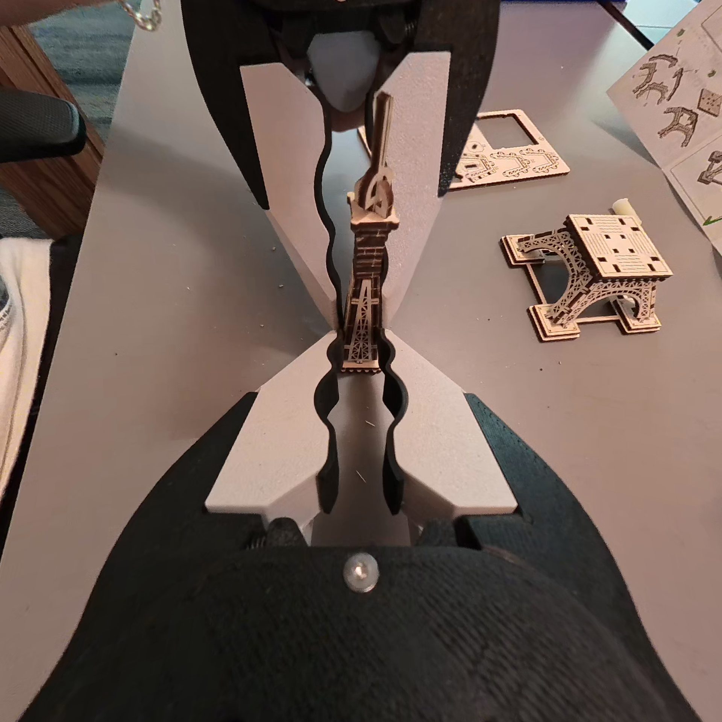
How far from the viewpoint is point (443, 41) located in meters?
0.093

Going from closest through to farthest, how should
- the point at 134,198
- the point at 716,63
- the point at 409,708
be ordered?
the point at 409,708 < the point at 134,198 < the point at 716,63

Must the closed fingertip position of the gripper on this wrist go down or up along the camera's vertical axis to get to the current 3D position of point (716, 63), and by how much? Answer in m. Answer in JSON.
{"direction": "up", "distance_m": 0.216}

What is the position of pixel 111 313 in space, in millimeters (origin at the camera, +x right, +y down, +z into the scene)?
(-142, -27, 173)

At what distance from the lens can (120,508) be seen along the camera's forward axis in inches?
5.32

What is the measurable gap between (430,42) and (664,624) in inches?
9.71

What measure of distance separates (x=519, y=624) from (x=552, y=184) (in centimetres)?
31.1

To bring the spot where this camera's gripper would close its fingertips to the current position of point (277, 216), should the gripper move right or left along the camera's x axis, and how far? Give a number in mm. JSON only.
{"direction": "left", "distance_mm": 33}

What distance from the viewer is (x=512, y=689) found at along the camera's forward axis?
0.127 ft

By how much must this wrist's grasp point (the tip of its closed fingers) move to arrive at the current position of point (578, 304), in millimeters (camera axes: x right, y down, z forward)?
(129, -19, 27)

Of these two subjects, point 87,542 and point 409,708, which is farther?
point 87,542

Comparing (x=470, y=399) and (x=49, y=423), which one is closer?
(x=470, y=399)

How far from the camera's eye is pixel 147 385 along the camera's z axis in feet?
0.520

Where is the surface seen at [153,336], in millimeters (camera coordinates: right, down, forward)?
(-116, -14, 170)

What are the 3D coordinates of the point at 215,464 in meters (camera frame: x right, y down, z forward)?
(-0.034, 0.025, 0.071)

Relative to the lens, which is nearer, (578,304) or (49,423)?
(49,423)

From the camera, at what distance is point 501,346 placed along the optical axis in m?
0.186

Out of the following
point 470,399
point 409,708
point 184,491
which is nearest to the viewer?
point 409,708

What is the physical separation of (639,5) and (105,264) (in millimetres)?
746

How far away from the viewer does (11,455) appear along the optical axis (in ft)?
0.567

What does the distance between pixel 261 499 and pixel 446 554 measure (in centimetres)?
3.8

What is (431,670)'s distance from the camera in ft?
0.131

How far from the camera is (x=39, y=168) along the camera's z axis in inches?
25.15

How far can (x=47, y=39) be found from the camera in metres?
1.600

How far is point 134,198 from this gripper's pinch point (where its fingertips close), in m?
0.193

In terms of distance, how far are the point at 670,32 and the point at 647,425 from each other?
0.323 meters

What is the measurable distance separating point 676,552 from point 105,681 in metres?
0.221
